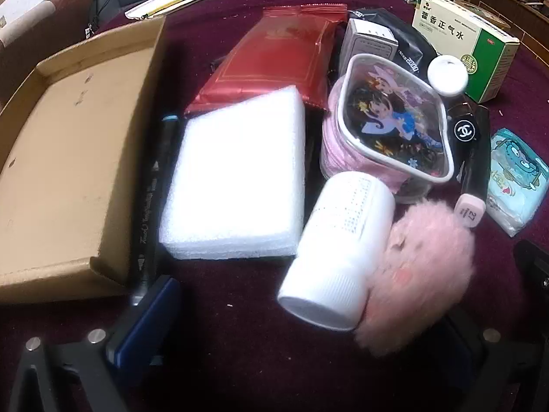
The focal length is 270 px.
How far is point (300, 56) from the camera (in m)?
0.16
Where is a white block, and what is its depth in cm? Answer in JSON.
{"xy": [239, 176], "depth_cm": 11.4}
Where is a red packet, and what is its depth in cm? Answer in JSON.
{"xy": [278, 54], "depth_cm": 15.7}
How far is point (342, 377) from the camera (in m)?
0.09
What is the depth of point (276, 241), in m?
0.10
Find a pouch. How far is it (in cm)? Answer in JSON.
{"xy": [391, 124], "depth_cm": 12.8}
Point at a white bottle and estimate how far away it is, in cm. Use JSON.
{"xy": [339, 254], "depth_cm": 9.0}
